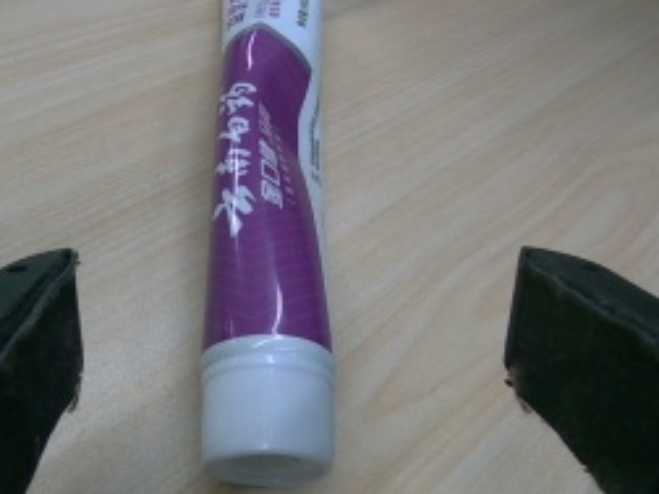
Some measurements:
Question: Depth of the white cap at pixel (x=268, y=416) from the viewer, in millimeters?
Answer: ~110 millimeters

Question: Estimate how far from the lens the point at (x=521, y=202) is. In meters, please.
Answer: ~0.213 meters

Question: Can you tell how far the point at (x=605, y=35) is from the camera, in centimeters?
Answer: ~31.5 centimeters

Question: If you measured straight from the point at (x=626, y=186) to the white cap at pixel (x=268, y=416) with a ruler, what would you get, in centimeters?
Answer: ~19.0 centimeters

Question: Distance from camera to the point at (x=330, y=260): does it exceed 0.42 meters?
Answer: no

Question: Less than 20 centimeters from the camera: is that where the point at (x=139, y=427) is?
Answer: yes

